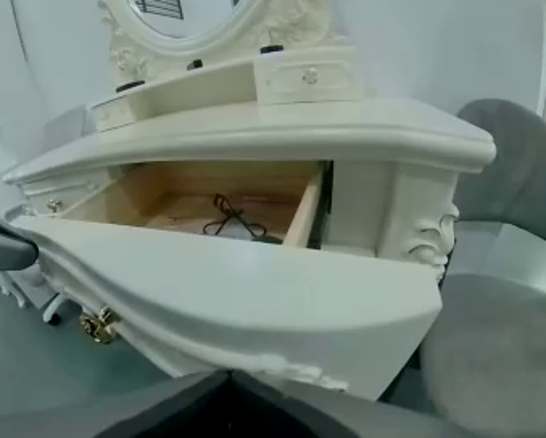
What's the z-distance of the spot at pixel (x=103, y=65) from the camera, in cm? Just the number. 66.7
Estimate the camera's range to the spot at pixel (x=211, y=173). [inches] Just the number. 15.6
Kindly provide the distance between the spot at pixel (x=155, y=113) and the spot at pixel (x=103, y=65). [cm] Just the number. 33.5
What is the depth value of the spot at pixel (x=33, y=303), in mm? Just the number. 908
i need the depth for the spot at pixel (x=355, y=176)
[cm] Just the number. 25.2
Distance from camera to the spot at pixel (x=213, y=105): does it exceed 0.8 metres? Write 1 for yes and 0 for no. 0
